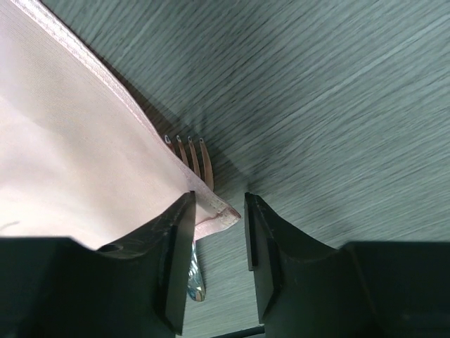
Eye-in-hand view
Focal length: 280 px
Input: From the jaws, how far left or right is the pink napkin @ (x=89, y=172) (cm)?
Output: left 7.9
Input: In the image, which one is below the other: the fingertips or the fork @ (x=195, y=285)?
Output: the fork @ (x=195, y=285)
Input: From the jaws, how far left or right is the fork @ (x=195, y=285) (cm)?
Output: left 2.0
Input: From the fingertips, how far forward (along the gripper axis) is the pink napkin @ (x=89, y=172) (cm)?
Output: 2.1
